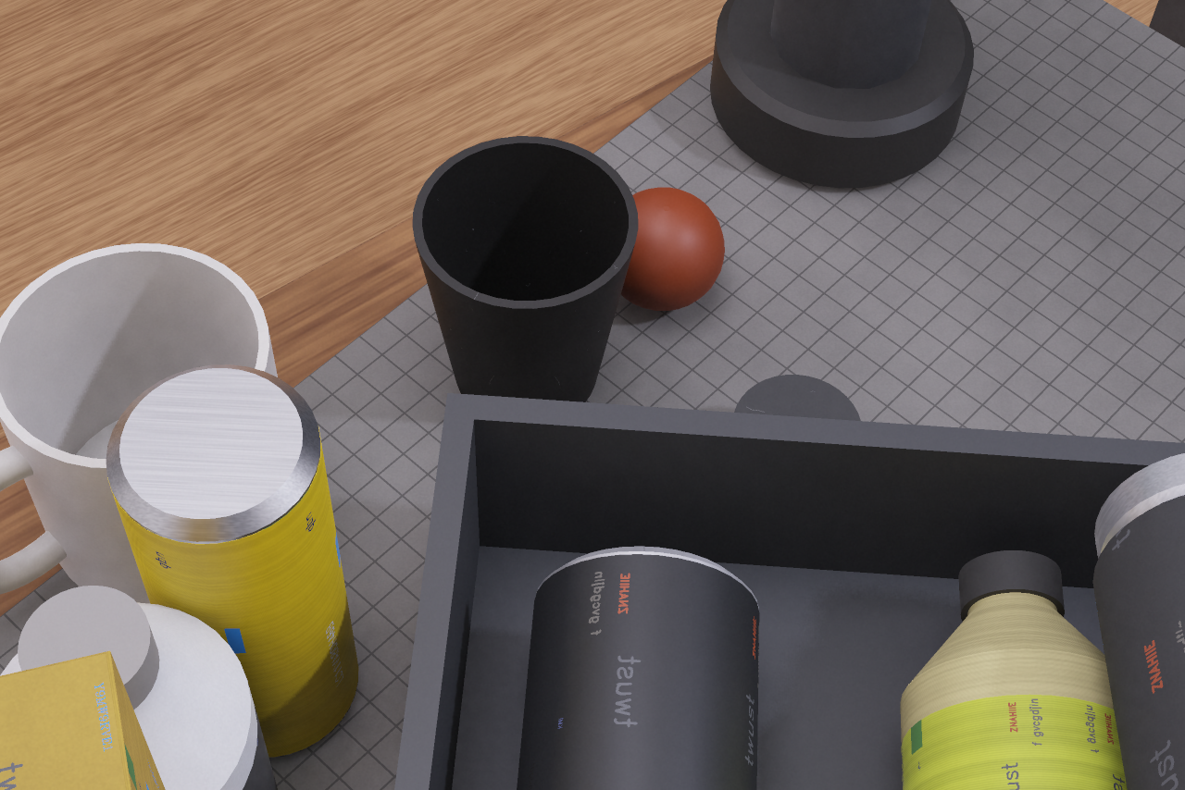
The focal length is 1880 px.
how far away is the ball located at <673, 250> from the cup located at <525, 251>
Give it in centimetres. 5.0 cm
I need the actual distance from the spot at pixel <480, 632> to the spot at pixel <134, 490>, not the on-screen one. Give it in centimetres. 15.7 cm
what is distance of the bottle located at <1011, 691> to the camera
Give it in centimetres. 50.4 cm
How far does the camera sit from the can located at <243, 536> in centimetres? 45.5 cm
